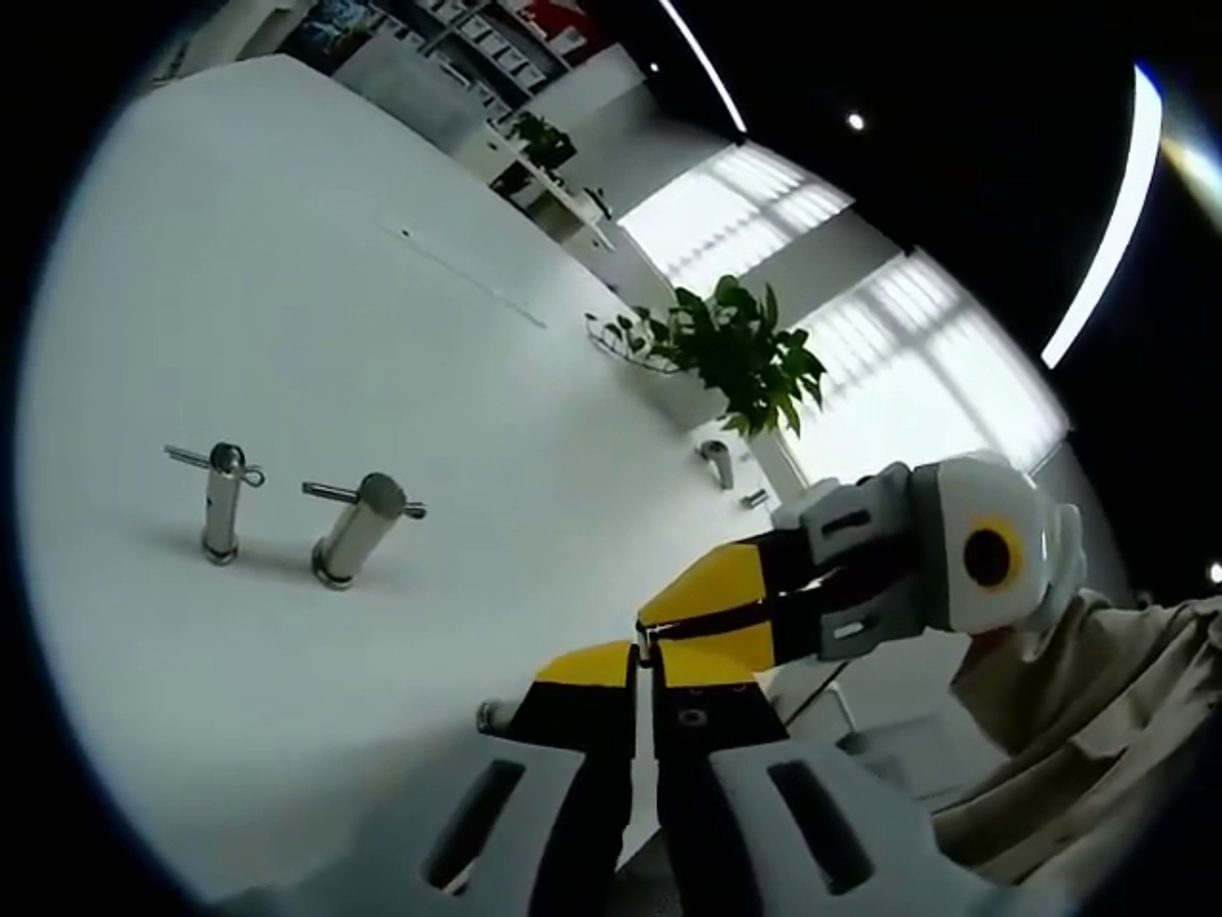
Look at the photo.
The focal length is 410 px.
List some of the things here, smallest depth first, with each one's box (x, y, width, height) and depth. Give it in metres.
green potted plant: [586, 275, 241, 164], 0.805 m
green potted plant: [493, 111, 84, 86], 2.486 m

